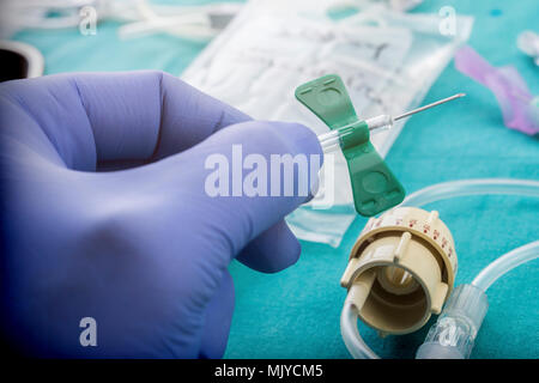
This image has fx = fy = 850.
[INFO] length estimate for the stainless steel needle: 0.7 inches
